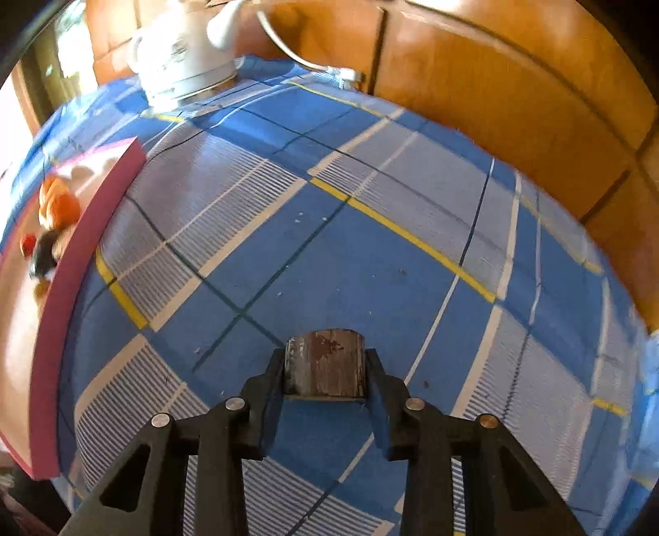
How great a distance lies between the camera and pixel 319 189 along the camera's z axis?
0.18m

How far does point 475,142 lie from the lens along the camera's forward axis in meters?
0.27

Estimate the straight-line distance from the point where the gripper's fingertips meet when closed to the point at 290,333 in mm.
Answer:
23

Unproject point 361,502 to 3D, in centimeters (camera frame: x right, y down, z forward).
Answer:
(1.9, 11.1, 9.5)

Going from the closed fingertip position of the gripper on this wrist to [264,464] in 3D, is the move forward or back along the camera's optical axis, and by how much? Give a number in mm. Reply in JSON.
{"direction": "back", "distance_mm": 27}

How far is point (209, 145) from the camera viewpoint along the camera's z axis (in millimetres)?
193

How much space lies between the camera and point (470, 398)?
124 millimetres

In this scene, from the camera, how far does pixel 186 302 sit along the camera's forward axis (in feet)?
0.44

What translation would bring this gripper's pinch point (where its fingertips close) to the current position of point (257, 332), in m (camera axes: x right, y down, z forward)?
(-0.037, -0.012, 0.003)

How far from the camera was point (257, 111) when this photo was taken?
22.2cm

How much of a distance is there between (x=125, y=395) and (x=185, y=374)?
0.04 metres

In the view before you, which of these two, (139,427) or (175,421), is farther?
(139,427)

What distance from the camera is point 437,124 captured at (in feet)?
0.83

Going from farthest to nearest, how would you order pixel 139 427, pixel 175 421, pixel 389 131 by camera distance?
pixel 389 131, pixel 139 427, pixel 175 421

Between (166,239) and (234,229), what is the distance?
5.2cm

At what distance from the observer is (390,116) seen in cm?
24.6

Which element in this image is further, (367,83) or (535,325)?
(367,83)

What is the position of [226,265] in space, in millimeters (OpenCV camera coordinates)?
(-60, -14, 147)

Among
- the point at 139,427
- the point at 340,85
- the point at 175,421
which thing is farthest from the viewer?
the point at 340,85

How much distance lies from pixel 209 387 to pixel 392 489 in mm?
112

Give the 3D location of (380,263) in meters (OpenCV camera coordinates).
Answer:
(0.036, -0.016, 0.158)

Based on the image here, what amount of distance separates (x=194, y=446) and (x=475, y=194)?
0.27 m

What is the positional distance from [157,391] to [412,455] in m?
0.13

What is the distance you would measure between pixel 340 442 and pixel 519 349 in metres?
0.14

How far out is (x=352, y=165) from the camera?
19.6cm

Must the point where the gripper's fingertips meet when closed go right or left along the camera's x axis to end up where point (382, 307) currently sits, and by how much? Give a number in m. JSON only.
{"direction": "right", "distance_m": 0.033}

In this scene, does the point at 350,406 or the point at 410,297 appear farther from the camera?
the point at 410,297
